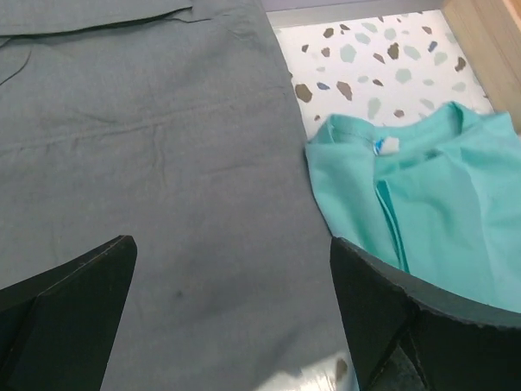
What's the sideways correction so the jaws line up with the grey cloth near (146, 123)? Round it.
7 cm left
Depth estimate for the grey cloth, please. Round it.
24 cm
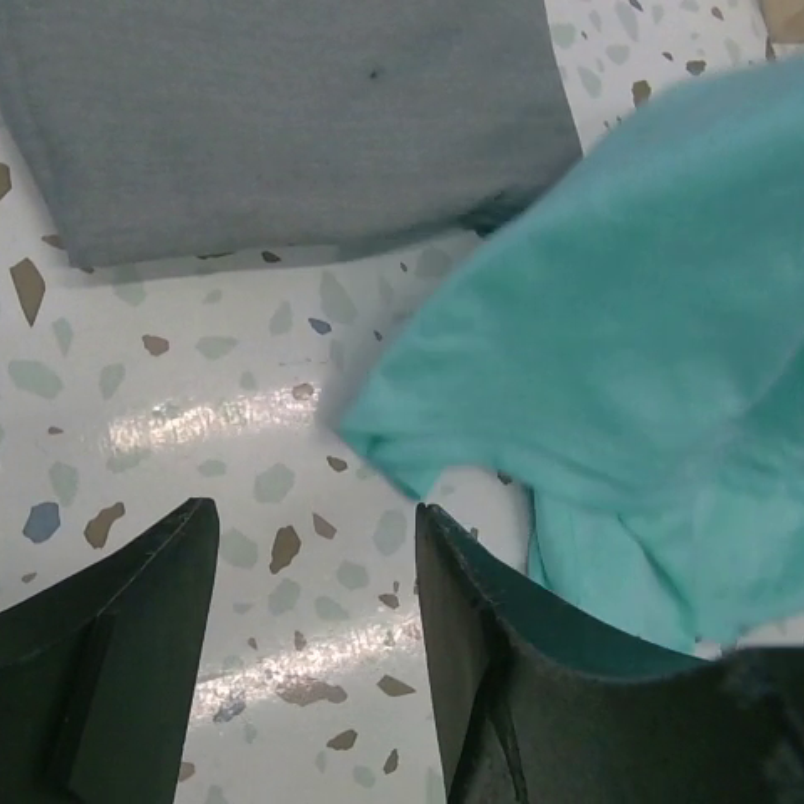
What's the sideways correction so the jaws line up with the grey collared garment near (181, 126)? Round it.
6 cm left
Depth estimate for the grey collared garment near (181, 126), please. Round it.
26 cm
